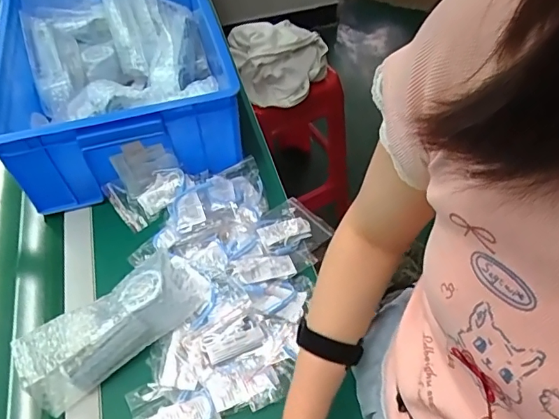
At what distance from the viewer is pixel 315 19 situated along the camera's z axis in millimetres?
2163

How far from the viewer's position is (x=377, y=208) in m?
0.422

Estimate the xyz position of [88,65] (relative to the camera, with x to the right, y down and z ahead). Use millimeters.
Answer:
(-347, -261, 862)

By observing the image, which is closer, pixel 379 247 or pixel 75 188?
pixel 379 247

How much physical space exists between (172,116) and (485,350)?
0.520m

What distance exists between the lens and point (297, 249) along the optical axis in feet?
2.213

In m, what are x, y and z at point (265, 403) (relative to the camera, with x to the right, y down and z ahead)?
(-0.016, 0.223, 0.546)

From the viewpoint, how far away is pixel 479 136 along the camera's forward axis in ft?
0.683

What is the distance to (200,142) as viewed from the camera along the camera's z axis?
753mm

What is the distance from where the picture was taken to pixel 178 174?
0.727m

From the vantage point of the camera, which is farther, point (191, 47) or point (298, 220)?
point (191, 47)

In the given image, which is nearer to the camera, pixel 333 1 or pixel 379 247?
pixel 379 247

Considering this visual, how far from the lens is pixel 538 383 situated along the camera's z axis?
23.4 centimetres

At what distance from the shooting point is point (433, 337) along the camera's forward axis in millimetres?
360

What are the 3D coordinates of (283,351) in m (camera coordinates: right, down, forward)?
(0.004, 0.172, 0.578)

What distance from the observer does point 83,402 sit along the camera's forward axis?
56.1 cm

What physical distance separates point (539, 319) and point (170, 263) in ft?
1.561

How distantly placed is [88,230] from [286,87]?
61.1cm

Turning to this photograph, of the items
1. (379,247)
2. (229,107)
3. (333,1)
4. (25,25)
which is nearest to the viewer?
(379,247)

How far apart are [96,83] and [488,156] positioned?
76.4 cm

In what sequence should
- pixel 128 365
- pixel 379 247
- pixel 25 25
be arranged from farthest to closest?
1. pixel 25 25
2. pixel 128 365
3. pixel 379 247

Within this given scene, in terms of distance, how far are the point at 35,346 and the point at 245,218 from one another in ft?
1.005

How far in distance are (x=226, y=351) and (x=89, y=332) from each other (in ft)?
0.519
